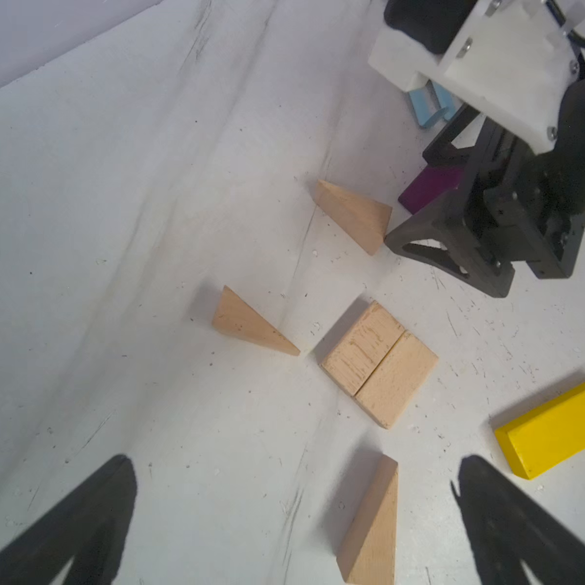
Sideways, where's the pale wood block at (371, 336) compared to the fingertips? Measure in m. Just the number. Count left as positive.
-0.050
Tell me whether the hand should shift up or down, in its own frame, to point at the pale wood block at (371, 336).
down
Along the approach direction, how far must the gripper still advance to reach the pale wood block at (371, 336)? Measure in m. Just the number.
0.128
